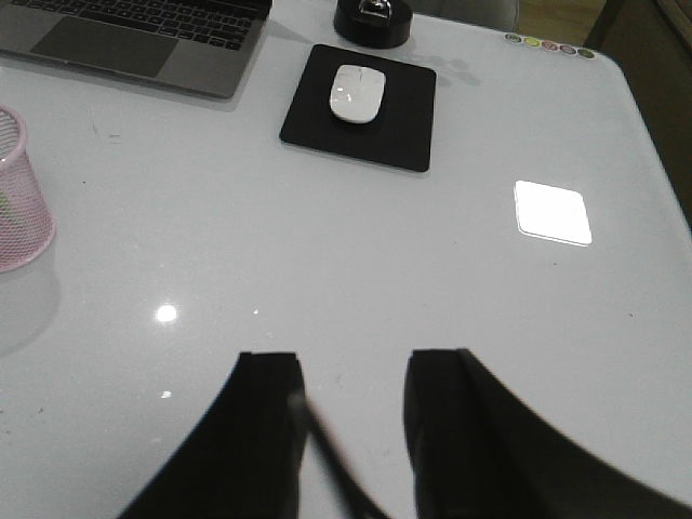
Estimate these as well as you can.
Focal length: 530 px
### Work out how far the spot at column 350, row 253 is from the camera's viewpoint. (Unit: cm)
I'd estimate 48.1 cm.

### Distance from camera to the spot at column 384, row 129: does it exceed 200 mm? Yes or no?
yes

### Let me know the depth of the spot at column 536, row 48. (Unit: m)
Approximately 0.787 m.

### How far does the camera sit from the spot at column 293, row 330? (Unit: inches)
I'd estimate 16.6 in.

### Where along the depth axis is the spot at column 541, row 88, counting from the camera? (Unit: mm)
Roughly 717 mm.

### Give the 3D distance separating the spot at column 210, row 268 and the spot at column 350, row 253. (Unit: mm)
Around 124 mm.

